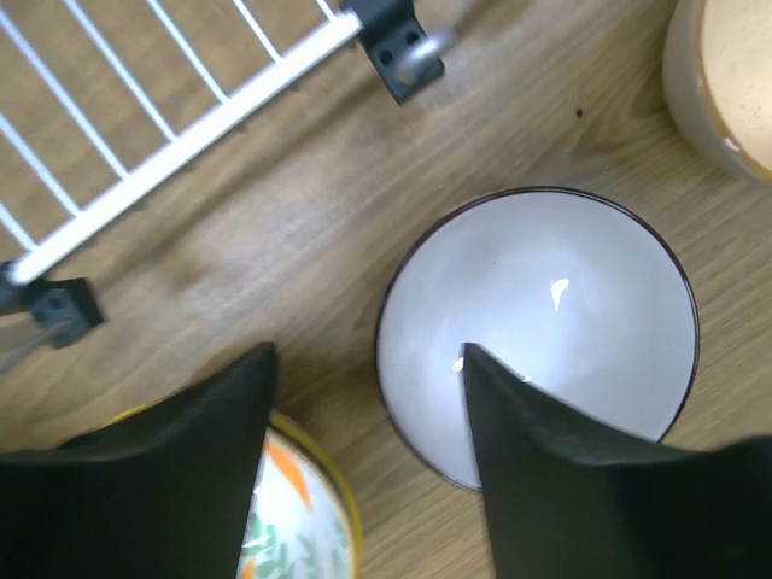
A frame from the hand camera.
**Question:** How far do I shift left or right to line up with the white bowl at pixel 553,278 (cm)? Answer in JSON. Count left as positive.
**Answer:** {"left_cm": -6.6}

**Question:** How much more must the gripper move forward for its fingers to be level with the white bowl at pixel 553,278 (cm)? Answer in JSON.
**Answer:** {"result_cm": 3.4}

